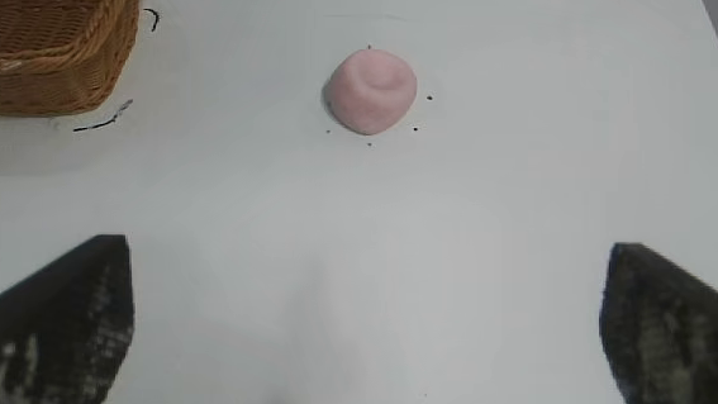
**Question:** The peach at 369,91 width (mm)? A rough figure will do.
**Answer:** 69 millimetres

